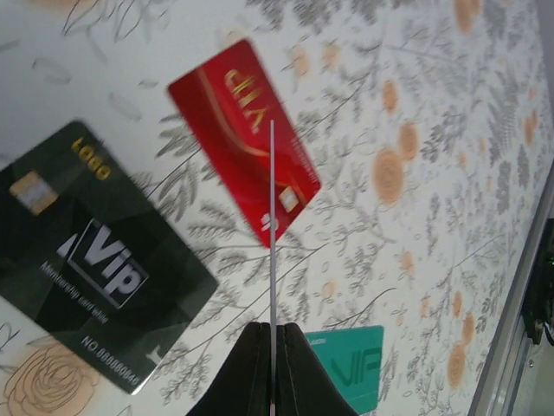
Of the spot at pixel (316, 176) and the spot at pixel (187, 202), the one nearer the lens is the spot at pixel (187, 202).
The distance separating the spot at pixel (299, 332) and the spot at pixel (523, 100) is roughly twenty-two inches.
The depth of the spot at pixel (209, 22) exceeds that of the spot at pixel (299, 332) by three inches.
